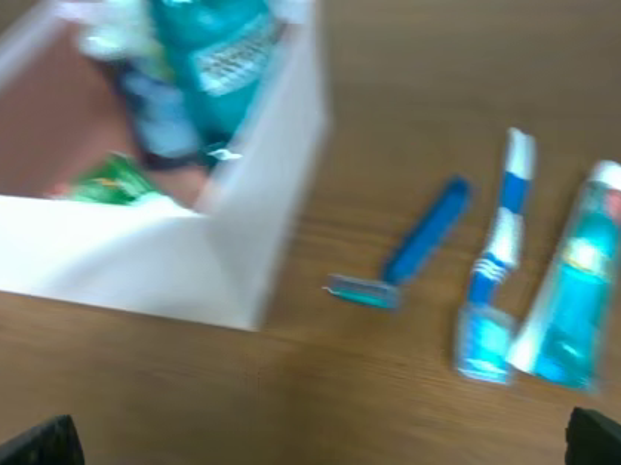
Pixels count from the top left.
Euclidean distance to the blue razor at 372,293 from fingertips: 17 cm
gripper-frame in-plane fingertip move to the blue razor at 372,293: right 3 cm, down 5 cm
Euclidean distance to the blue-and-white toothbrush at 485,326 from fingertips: 16 cm
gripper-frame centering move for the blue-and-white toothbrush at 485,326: right 8 cm, down 5 cm
